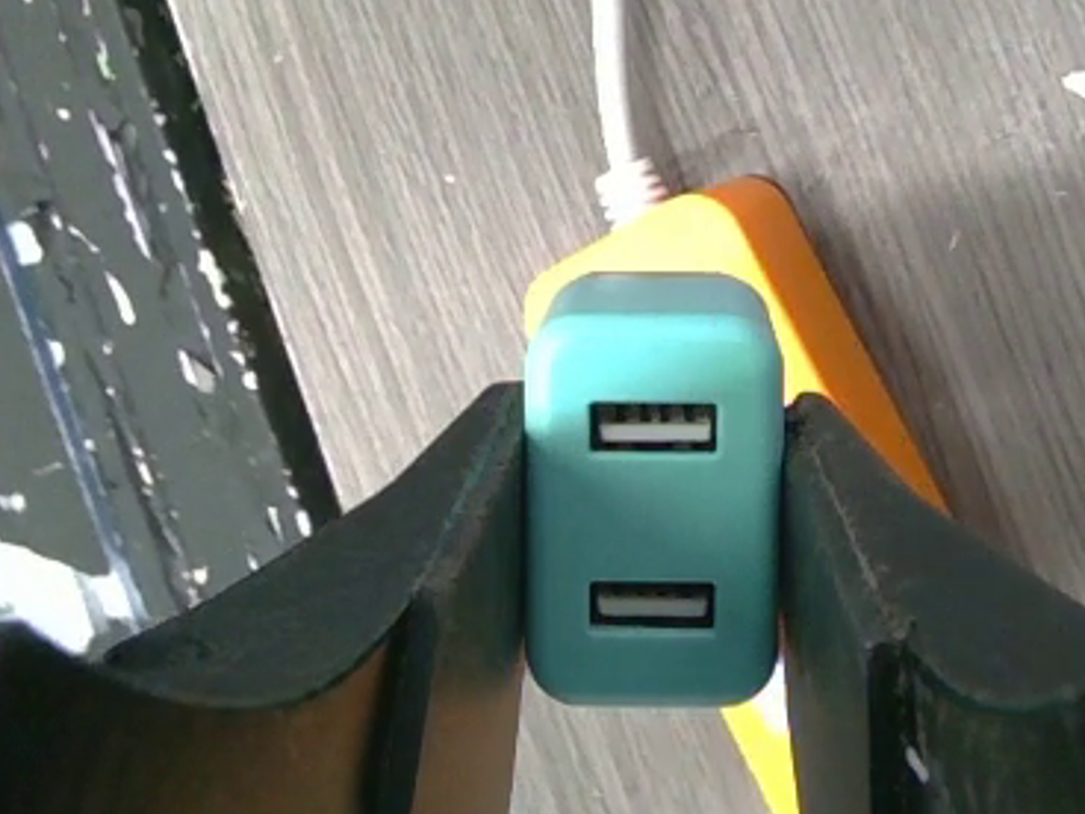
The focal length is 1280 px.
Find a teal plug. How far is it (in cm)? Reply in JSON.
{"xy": [653, 352], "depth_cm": 12.4}
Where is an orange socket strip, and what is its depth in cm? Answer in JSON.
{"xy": [723, 231], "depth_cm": 22.8}
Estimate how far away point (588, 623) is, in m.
0.126
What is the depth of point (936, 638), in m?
0.075
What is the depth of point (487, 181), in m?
0.280
